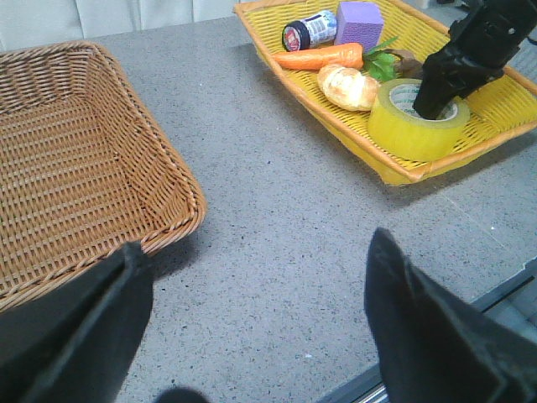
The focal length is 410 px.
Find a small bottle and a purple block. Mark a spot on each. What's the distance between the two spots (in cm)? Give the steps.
Small bottle: at (303, 34), depth ≈ 62.6 cm
Purple block: at (361, 23), depth ≈ 62.1 cm
Gap in the image plane ≈ 8.8 cm
Depth gap = 62.6 − 62.1 = 0.5 cm
Distance = √(gap in the image plane² + depth gap²) = √(8.8² + 0.5²) = 8.8 cm
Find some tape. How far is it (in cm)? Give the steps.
Location: (413, 138)
Edge pixels: (374, 102), (456, 140)
Size in pixels = √((456 − 374)² + (140 − 102)²) = 90 px
Real size ≈ 10.4 cm
Depth = focal length × real size ÷ size in pixels = 410 × 10.4 ÷ 90 = 47.4 cm
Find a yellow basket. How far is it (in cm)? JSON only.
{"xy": [504, 105], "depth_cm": 55.6}
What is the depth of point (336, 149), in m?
0.513
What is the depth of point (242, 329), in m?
0.339
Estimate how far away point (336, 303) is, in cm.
36.2
